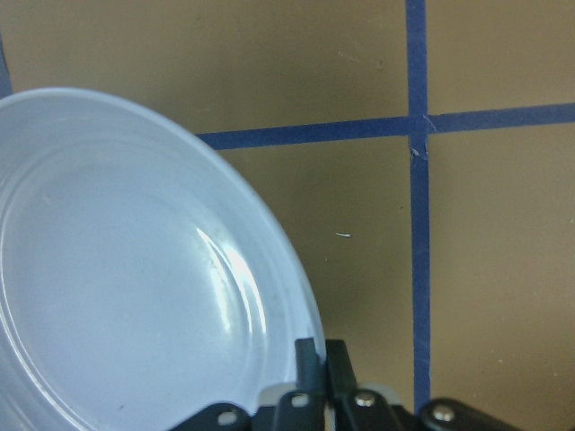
Point (405, 307) appears at a camera distance of 0.247 metres.
The distance between the lens and point (387, 272) is 0.243 metres.
The actual distance between point (106, 195) and point (77, 160) is close to 0.018 metres.
The straight-line distance between point (405, 307) and point (252, 52) is 0.169 metres.
Point (250, 150) lies at a distance from point (387, 272) of about 0.106 metres.
For point (250, 150) versus point (106, 195), closer to the camera is point (106, 195).
